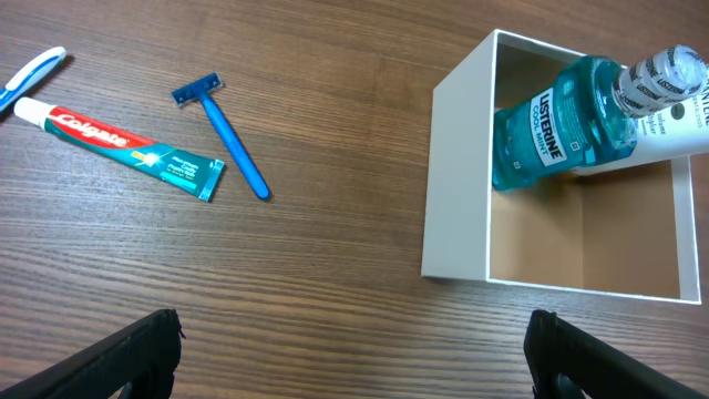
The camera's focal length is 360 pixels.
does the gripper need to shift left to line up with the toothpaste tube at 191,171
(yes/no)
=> yes
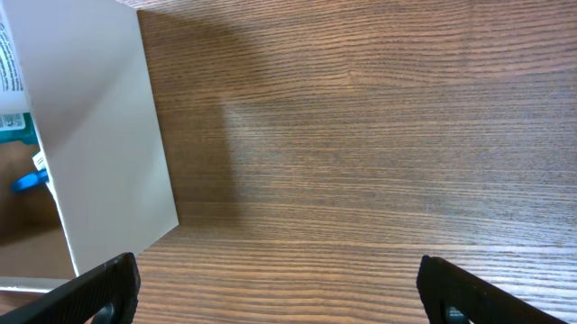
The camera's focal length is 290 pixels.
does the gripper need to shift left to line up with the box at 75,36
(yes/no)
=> yes
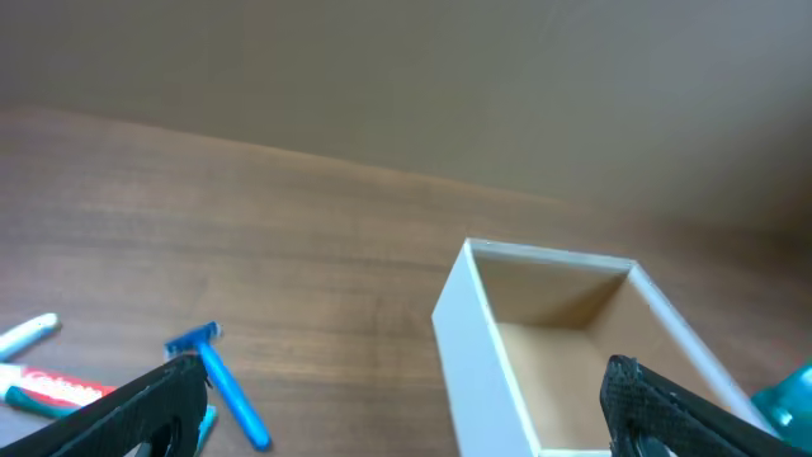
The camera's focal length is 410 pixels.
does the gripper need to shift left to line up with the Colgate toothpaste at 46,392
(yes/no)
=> yes
